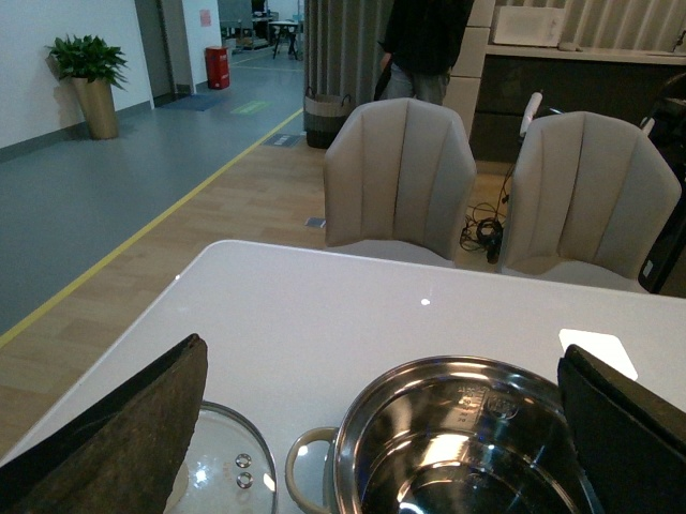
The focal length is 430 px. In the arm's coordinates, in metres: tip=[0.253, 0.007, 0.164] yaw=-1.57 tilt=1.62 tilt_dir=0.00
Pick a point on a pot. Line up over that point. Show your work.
Pot: pixel (461, 439)
Going straight down, the gripper lands: below the picture
Offset right in the picture: about 0.114 m
Offset up in the picture: about 0.200 m
Picture right, in the arm's axes = (cos(yaw), sin(yaw)) = (cos(-1.57), sin(-1.57)) = (0.001, -1.000)
Picture up, in the arm's axes = (-sin(yaw), cos(yaw)) = (1.000, 0.001)
Move = offset right * picture right + offset up * picture up = 0.114 * (0.001, -1.000) + 0.200 * (1.000, 0.001) = (0.200, -0.114) m
Goal = tip + move = (0.253, 0.007) + (0.200, -0.114) = (0.453, -0.107) m
Length of the move = sqrt(0.200^2 + (-0.114)^2) = 0.230 m
Lined up before moving (within 0.02 m)? 0.230 >= 0.02, so no
